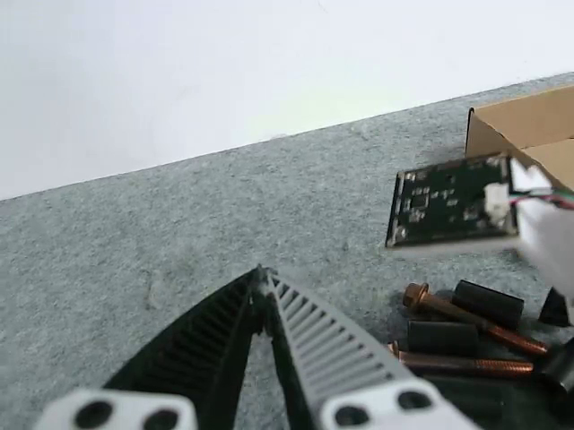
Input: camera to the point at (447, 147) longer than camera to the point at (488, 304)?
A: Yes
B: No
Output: A
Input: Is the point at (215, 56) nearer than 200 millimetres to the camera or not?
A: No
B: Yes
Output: A
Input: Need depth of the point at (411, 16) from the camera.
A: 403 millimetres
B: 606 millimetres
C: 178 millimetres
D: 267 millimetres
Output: A
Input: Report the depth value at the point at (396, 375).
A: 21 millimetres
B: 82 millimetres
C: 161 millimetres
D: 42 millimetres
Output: B
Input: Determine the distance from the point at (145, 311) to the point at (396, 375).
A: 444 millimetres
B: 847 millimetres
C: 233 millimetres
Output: C
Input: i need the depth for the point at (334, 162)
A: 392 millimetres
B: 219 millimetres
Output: A
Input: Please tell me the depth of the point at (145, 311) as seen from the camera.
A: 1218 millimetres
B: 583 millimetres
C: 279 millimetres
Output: C
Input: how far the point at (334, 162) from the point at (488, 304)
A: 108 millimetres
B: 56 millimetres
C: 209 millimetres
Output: C
